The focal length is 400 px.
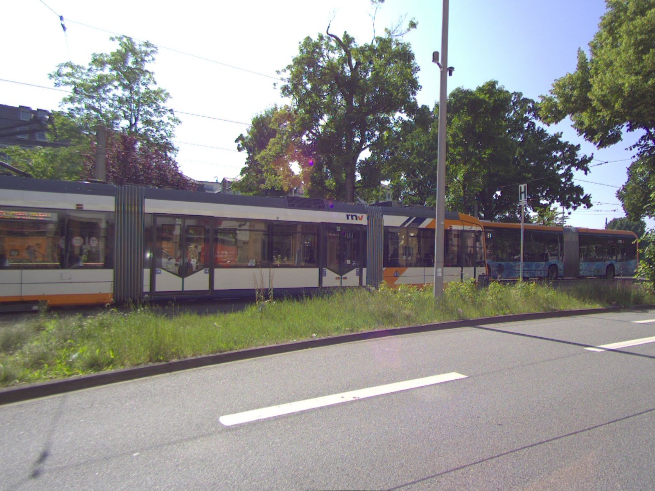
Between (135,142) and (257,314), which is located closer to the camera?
(257,314)

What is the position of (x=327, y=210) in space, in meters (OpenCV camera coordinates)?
(0.02, -1.12, 13.68)

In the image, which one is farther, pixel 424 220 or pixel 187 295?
pixel 424 220

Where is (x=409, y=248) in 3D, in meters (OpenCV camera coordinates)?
(3.58, 0.13, 17.27)

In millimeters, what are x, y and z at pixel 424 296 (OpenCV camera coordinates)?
(2305, 1167, 9427)

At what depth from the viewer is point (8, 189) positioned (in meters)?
10.1

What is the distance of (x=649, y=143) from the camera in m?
15.1

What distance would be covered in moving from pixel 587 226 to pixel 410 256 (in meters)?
16.5

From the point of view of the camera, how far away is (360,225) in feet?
46.1

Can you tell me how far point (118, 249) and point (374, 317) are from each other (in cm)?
722

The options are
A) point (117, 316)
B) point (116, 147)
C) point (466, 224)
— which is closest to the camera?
point (117, 316)

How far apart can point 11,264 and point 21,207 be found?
52.2 inches

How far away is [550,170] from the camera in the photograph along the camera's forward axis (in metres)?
45.7

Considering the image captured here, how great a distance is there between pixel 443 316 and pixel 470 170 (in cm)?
2114

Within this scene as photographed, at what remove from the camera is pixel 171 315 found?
818 centimetres

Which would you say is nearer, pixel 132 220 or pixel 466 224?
pixel 132 220

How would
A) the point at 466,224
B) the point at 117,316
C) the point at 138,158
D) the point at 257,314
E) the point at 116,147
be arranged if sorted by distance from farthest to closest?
1. the point at 138,158
2. the point at 116,147
3. the point at 466,224
4. the point at 257,314
5. the point at 117,316

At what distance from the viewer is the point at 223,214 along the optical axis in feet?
40.2

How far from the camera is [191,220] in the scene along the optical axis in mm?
11836

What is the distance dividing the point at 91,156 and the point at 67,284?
45.3ft

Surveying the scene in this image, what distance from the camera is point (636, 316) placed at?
9.37m

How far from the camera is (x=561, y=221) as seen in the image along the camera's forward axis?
30625 mm

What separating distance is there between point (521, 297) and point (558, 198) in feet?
147
